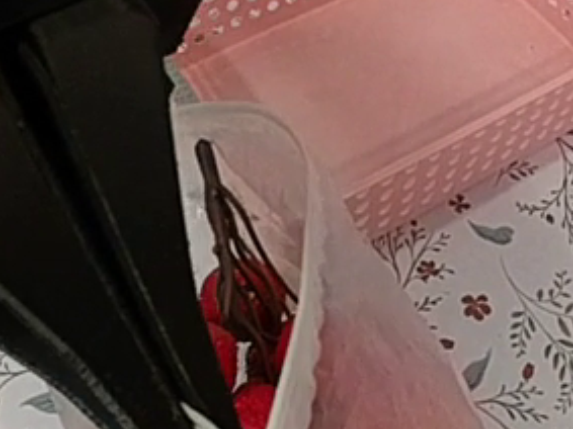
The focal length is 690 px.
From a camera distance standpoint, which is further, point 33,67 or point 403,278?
point 403,278

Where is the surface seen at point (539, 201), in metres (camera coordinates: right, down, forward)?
(0.157, -0.009, 0.410)

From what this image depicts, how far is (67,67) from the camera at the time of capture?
9.4cm

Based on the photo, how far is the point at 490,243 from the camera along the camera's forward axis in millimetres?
399

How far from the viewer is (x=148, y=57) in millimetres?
101

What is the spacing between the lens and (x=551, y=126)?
408mm

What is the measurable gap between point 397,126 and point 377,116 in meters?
0.015

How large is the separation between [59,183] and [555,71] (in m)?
0.434

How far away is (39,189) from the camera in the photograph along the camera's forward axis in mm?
89

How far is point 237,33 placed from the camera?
19.32 inches

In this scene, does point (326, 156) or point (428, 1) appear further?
point (428, 1)

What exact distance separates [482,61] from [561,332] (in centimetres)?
20.3

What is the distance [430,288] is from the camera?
38.9cm

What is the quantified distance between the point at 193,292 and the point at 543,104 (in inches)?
12.43

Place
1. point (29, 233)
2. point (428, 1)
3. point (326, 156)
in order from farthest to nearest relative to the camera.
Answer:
point (428, 1)
point (326, 156)
point (29, 233)

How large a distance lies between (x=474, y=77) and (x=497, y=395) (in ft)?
0.727

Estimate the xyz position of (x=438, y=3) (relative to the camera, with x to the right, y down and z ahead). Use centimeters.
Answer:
(11.5, -16.2, 50.3)

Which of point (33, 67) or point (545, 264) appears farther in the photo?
point (545, 264)

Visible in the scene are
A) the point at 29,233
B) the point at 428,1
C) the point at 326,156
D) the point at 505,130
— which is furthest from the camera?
the point at 428,1

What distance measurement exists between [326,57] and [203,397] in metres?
0.408

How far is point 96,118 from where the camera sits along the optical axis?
95 mm

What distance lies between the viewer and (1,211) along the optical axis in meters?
0.086

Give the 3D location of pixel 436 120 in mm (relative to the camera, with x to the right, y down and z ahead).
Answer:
(98, -62, 446)
